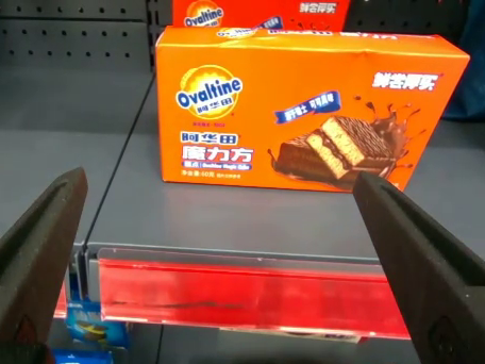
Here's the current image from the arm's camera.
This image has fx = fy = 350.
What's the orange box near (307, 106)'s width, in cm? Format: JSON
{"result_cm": 11.2}
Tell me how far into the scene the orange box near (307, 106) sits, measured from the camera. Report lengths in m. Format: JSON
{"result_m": 0.236}
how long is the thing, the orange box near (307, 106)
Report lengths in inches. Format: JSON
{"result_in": 7.4}
